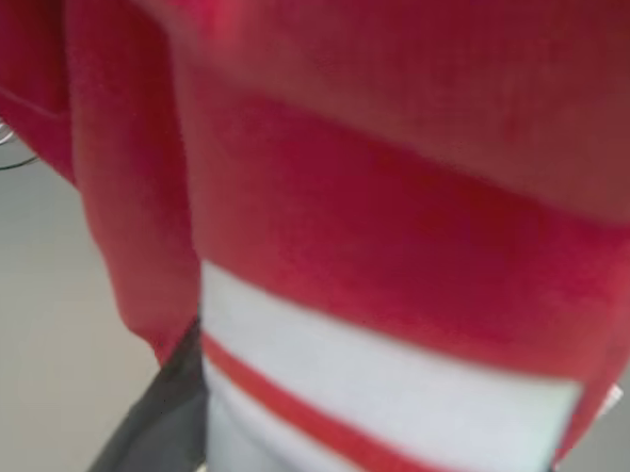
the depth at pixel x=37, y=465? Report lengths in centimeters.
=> About 61.2 centimeters.
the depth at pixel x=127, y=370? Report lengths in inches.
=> Close to 27.4 inches.
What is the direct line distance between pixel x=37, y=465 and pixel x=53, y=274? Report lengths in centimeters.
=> My estimate is 34.6 centimeters.
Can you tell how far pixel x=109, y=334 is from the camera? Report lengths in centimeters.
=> That's 74.8 centimeters.
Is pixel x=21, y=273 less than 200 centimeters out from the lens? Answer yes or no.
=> yes
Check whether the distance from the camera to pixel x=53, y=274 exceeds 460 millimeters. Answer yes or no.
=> yes
